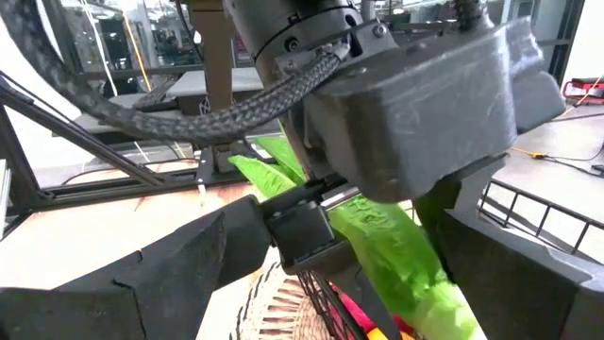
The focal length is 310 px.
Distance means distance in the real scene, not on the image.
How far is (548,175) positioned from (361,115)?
2.923 meters

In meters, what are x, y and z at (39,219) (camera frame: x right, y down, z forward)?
(-0.465, 0.086, 0.522)

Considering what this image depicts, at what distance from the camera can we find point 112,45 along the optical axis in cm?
310.6

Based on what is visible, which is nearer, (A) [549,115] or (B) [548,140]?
(A) [549,115]

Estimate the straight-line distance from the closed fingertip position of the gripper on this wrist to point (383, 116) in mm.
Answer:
41

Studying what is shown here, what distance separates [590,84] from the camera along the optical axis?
3617mm

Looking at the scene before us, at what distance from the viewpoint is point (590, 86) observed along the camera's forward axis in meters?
3.615

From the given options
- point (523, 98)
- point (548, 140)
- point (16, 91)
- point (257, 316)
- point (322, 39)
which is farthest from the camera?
point (548, 140)

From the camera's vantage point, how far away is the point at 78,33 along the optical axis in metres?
2.993

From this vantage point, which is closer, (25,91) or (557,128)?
(25,91)

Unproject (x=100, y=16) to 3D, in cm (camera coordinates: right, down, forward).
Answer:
(-205.3, -151.5, 298.8)

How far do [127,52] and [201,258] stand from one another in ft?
12.456

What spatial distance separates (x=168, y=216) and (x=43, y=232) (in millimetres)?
192

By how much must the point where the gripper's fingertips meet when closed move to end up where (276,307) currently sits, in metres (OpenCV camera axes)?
(-0.045, 0.130, 0.219)

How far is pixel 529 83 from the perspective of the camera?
11.6cm

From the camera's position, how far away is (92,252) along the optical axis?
0.433 m

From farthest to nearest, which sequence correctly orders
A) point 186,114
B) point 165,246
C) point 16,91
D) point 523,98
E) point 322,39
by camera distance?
point 186,114 > point 16,91 > point 322,39 > point 523,98 > point 165,246

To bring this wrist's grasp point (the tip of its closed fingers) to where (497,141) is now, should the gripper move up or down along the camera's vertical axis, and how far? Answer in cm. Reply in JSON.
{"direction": "up", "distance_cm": 2.8}

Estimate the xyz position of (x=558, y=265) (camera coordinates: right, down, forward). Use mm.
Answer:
(53, 21, 65)

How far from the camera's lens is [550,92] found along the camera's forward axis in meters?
0.116

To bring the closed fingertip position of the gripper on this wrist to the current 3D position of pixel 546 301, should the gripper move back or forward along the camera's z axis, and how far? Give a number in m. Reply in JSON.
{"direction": "back", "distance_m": 0.045}

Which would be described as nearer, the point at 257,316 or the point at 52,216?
the point at 257,316

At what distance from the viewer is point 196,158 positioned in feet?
2.408

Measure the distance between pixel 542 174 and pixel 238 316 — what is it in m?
2.804

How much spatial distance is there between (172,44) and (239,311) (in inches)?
139.11

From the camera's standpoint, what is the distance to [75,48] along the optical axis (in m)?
3.022

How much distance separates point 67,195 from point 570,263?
71.8 cm
